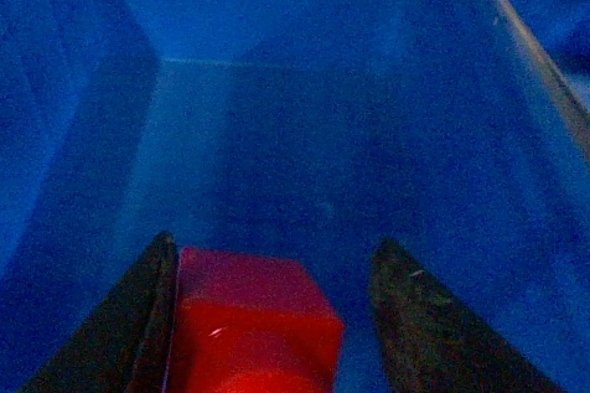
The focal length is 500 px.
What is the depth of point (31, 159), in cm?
37.4
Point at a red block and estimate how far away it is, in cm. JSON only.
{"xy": [258, 330], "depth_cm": 8.3}
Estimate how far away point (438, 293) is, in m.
0.078
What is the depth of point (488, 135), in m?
0.275
